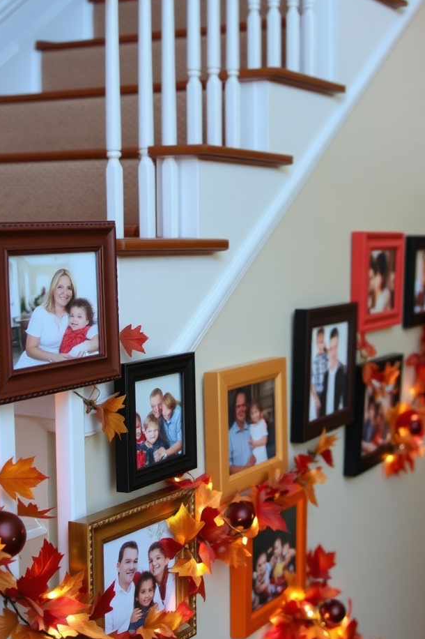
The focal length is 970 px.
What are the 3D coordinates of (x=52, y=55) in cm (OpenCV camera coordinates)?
(-48, -80, 295)

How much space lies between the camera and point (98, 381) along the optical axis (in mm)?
1507

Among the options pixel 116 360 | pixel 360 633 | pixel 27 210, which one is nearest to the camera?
pixel 116 360

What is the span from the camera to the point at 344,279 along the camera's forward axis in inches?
99.3

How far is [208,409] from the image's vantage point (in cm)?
192

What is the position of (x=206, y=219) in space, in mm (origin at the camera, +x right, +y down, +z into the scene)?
(-11, -193, 1877)

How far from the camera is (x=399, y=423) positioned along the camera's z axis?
9.25ft

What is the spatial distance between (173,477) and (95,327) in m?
0.44

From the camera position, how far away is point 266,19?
2541 mm

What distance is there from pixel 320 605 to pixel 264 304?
2.55 ft

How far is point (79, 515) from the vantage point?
5.19 ft

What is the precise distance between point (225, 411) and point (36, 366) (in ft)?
2.03

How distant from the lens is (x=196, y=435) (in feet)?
6.13

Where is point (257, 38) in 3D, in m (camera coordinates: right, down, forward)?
(0.10, -0.62, 2.13)

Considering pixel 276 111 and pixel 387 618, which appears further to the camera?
pixel 387 618

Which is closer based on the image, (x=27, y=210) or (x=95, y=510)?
(x=95, y=510)

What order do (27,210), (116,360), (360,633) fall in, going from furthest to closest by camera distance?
1. (360,633)
2. (27,210)
3. (116,360)

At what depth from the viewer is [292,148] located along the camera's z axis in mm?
2212

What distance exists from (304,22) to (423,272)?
973 millimetres

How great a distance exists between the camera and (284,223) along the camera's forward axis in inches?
86.7

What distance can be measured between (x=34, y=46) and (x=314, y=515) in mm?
1636

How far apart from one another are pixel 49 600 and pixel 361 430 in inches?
53.9

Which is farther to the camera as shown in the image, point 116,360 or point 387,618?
point 387,618
